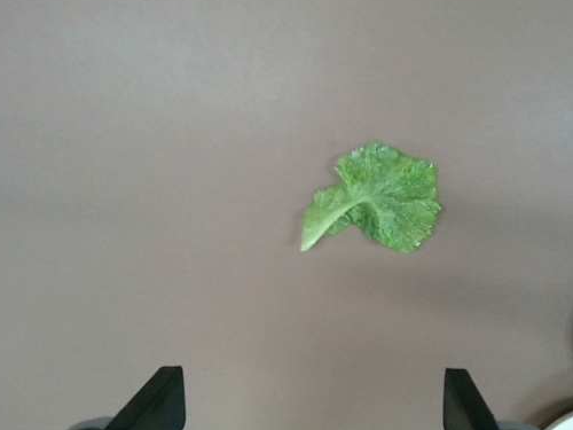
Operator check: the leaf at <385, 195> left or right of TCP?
right
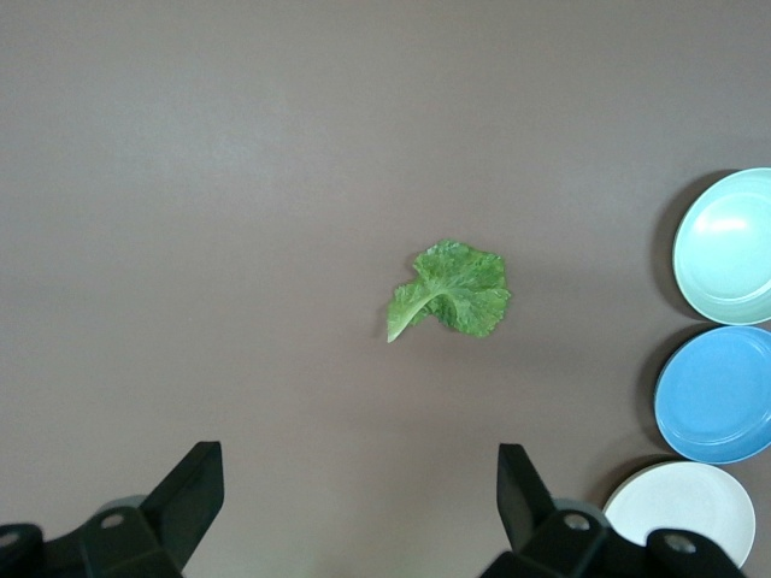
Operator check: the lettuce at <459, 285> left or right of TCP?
right
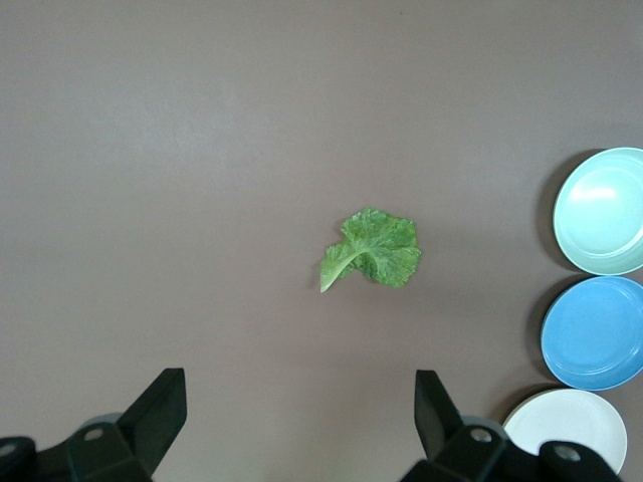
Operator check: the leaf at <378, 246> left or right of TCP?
right
